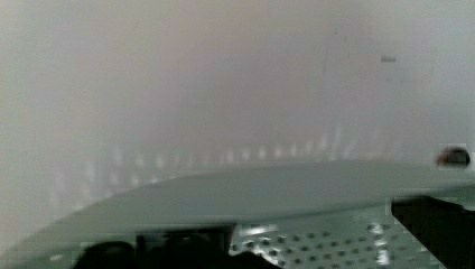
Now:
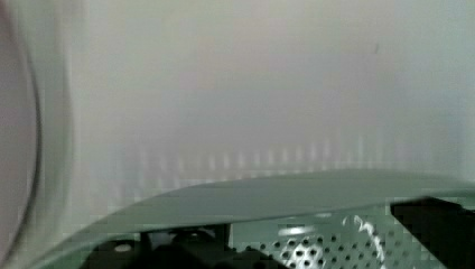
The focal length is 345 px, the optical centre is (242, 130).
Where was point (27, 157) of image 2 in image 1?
out of view
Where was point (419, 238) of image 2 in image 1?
on the gripper
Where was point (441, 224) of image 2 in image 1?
on the gripper
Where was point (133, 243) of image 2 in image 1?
on the gripper
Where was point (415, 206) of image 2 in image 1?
on the gripper
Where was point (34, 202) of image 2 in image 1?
out of view
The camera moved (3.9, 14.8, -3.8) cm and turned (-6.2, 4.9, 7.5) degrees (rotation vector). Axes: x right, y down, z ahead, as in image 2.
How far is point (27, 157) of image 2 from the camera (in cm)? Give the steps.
Match in image 1: out of view, so can't triangulate
Depth by eye: about 20.1 cm
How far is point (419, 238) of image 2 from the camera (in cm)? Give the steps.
Match in image 1: it moves with the camera, so can't triangulate
Depth by eye: about 14.8 cm
